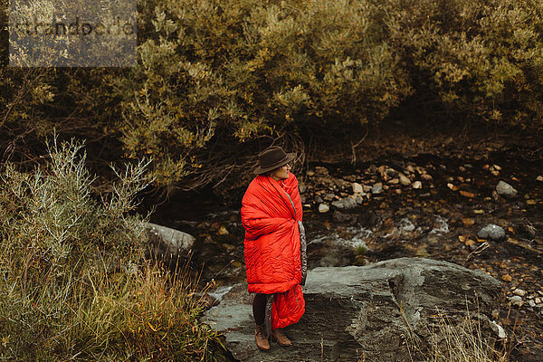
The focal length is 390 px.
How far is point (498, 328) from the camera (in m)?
5.441
